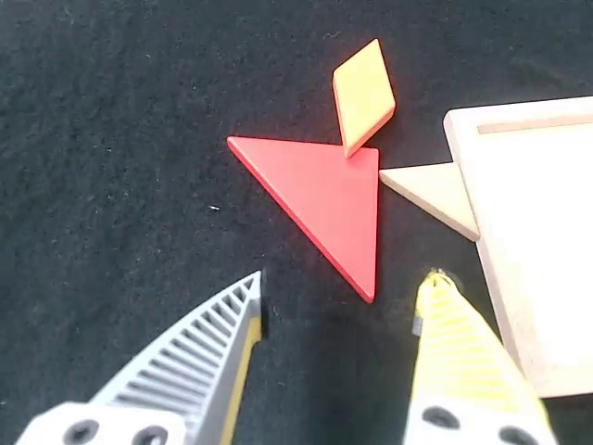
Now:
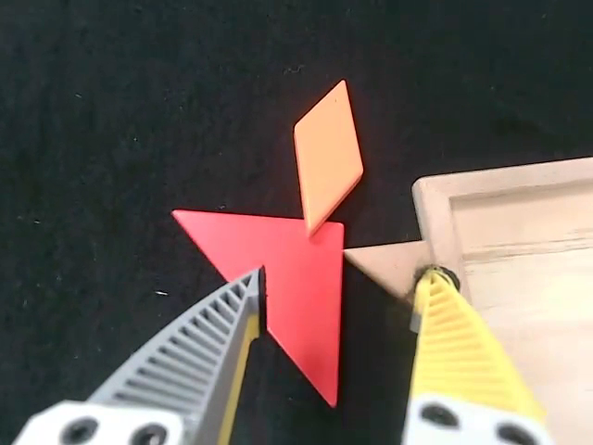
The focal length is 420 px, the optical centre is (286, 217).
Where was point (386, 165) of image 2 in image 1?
[417, 105]
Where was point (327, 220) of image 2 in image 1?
[363, 146]
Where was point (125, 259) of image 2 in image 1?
[184, 179]
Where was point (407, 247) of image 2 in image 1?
[437, 168]
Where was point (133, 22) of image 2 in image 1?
[196, 2]
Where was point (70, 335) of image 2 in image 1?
[134, 239]
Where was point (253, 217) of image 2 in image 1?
[296, 145]
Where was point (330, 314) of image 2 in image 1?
[367, 225]
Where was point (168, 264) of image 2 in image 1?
[221, 183]
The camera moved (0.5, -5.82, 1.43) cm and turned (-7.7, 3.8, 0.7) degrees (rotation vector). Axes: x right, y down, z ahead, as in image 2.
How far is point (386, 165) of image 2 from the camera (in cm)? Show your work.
Same point in image 1: (417, 105)
Lens distortion: small
With the camera's turn undone = (417, 105) rotated by (7.7, -3.8, -0.7) degrees = (391, 43)
Parallax in y = 43 - 165 = -122 px
Pixels from centre = 43 - 217 = -174 px
Depth = (focal length × move down - pixels from centre × move ahead) / parallax = (420 × (-5.82) - (-174) × 1.43) / (-122) = (-2444.4 - (-248.82)) / (-122) = -2195.58 / (-122) = 18.0 cm
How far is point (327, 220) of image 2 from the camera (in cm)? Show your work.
Same point in image 1: (363, 146)
Lens distortion: small
With the camera's turn undone = (363, 146) rotated by (7.7, -3.8, -0.7) degrees = (335, 86)
Parallax in y = 86 - 220 = -134 px
Pixels from centre = 86 - 217 = -131 px
Depth = (focal length × move down - pixels from centre × move ahead) / parallax = (420 × (-5.82) - (-131) × 1.43) / (-134) = (-2444.4 - (-187.33)) / (-134) = -2257.07 / (-134) = 16.8 cm
